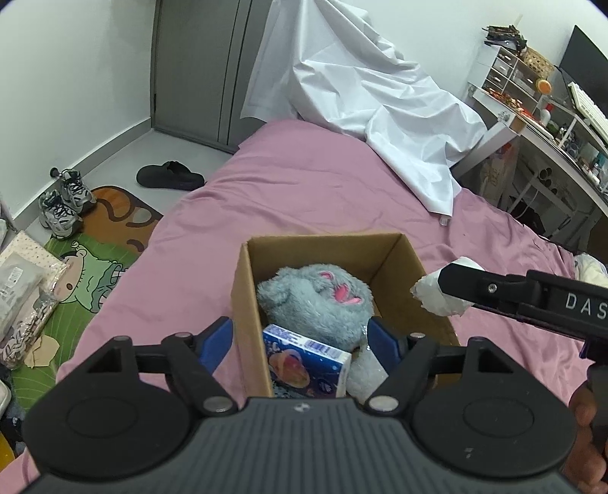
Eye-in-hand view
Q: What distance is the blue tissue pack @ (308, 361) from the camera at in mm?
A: I'd estimate 196 mm.
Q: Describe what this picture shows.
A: A black gripper faces an open cardboard box holding fluffy grey items and a blue packet on a pink-covered bed, while a hand-held grabbing tool holds a crumpled white item beside the box in a cluttered bedroom.
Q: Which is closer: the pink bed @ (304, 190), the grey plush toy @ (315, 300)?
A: The grey plush toy is closer to the camera.
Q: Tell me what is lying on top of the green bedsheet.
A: The bedsheet is pink; a cardboard box is on it.
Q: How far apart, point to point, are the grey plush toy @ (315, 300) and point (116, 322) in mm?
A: About 197 mm, straight-line.
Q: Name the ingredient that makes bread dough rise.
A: Yeast.
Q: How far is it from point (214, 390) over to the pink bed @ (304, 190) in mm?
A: The distance is about 388 mm.
